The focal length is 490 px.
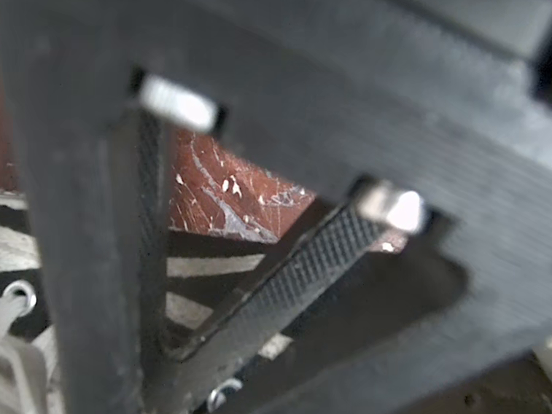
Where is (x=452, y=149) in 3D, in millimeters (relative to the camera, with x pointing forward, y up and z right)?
(42, 4, 14)

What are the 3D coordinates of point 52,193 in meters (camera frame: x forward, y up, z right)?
(0.047, 0.001, -0.023)

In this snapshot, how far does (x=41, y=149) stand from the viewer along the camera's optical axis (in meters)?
0.044

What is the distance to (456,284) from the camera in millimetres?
52

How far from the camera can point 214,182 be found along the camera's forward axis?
17.2cm

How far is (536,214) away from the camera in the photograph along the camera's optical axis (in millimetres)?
45

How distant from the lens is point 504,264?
0.048 meters

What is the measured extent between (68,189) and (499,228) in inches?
1.56

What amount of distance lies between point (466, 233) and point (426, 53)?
0.052 feet

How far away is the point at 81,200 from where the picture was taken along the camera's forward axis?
0.047 meters

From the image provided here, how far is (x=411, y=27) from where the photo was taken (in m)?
0.039

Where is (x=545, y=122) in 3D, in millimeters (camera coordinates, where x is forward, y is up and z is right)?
(42, 6, 20)

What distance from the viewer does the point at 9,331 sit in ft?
0.370

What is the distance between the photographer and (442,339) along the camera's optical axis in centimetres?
5.3
